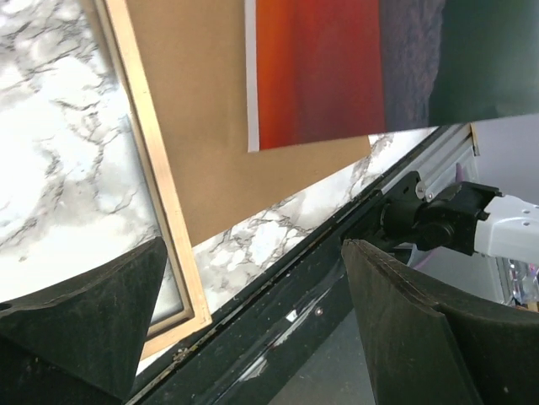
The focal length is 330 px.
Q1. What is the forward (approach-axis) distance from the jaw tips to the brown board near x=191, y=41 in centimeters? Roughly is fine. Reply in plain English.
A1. The forward offset of the brown board near x=191, y=41 from the gripper's fingertips along the tool axis is 24 cm.

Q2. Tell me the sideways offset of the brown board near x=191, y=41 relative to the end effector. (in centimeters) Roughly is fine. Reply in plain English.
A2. With respect to the gripper tips, the lateral displacement of the brown board near x=191, y=41 is 7 cm left.

